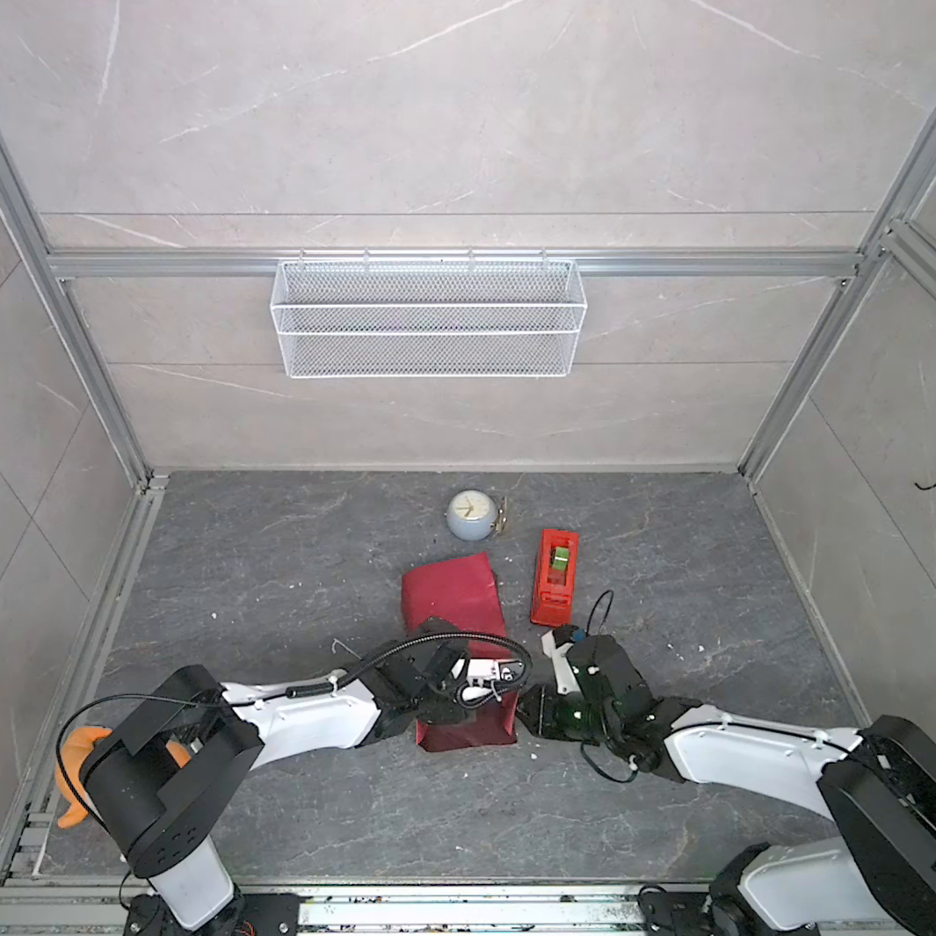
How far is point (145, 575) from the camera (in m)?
1.084
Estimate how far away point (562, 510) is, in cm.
116.2
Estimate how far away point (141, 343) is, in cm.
104.2
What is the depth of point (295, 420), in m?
1.180
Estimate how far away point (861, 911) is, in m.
0.519
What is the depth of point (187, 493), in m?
1.194
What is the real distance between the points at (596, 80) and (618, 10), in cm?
6.7
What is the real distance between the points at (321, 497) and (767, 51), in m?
0.891
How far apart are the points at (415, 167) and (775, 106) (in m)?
0.451
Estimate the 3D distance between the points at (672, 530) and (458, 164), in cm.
69.7
